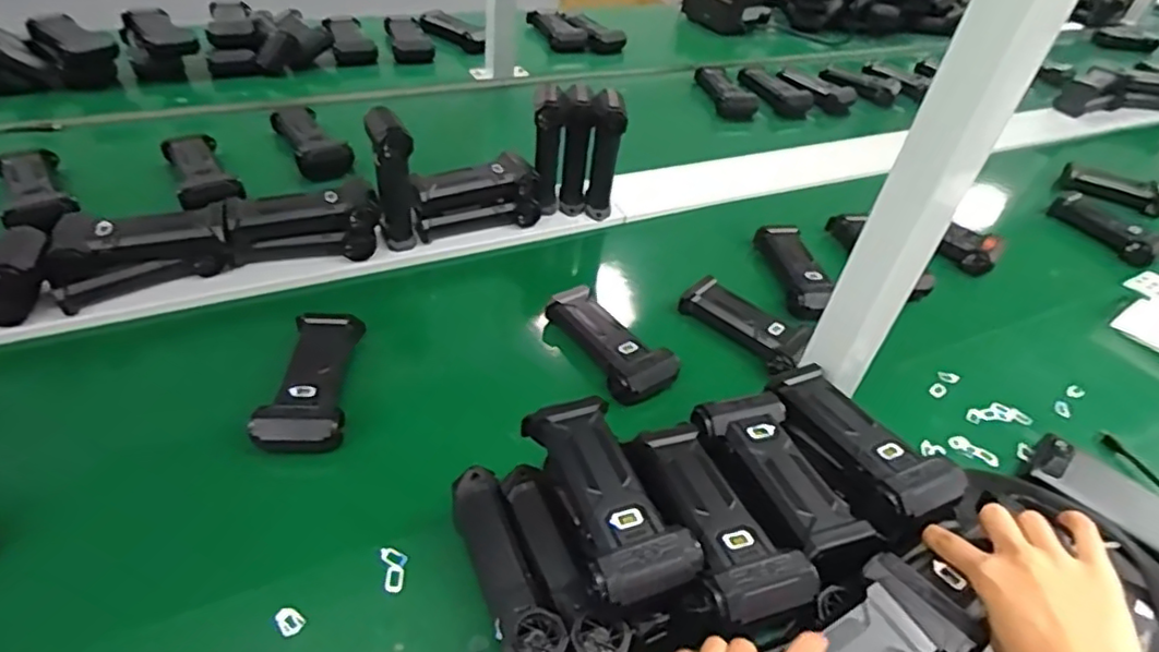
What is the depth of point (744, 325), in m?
0.733
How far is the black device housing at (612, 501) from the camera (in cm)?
46.6
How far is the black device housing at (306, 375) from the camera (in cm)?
62.4
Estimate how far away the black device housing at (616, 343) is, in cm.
70.0
